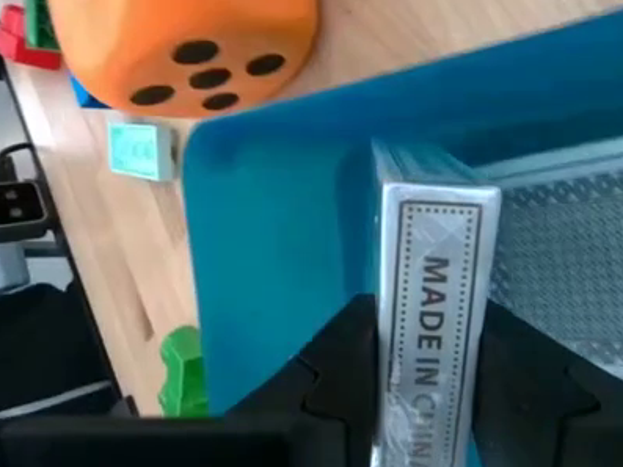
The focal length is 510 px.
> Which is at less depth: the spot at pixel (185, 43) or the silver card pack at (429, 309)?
The silver card pack at (429, 309).
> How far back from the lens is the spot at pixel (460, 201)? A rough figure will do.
8 cm.
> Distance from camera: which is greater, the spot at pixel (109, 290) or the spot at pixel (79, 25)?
The spot at pixel (109, 290).
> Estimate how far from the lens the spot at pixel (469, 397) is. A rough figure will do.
8 cm.
